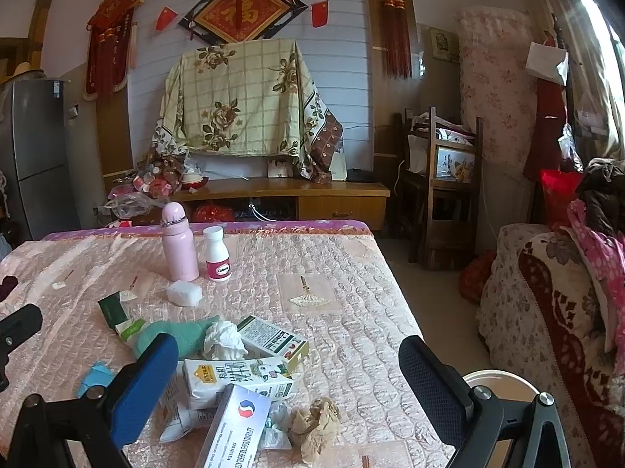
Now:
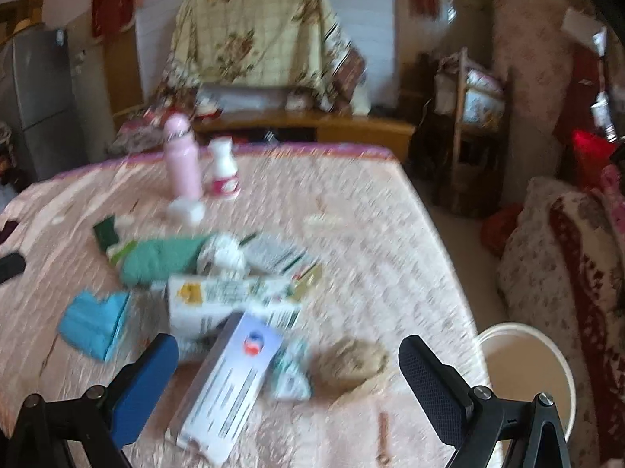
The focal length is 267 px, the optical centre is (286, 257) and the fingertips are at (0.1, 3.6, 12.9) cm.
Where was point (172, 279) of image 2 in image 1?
[187, 362]
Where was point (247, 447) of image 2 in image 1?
out of view
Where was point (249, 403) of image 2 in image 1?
[251, 455]
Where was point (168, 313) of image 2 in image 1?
[189, 391]
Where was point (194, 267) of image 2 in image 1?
[201, 349]
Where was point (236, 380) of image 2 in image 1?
[237, 437]
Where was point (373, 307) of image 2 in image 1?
[353, 374]
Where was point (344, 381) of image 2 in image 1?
[331, 434]
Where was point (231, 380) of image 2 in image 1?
[233, 438]
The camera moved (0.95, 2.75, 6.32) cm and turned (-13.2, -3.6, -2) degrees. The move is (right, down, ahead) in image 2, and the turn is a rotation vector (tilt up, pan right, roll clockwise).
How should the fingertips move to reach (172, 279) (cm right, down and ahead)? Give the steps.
In image 1: (187, 362)
Lens distortion: too large to triangulate
Estimated depth ≈ 21.9 cm
Right of the camera ≈ -10.0 cm
Down from the camera ≈ 2.0 cm
From the fingertips = (right, down, depth) - fingertips = (-10.0, 2.0, 21.9) - (0.1, 3.6, 12.9) = (-10.1, -1.6, 9.0) cm
If I closed now, would that point be between the fingertips? no
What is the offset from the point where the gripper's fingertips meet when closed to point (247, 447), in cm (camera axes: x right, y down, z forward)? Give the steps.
In image 1: out of view, so can't triangulate
Estimated depth ≈ 17.1 cm
Right of the camera ≈ -3.0 cm
Down from the camera ≈ 15.1 cm
From the fingertips = (right, down, depth) - fingertips = (-3.0, 15.1, 17.1) - (0.1, 3.6, 12.9) = (-3.1, 11.5, 4.2) cm
If I closed now, would that point be between the fingertips? no
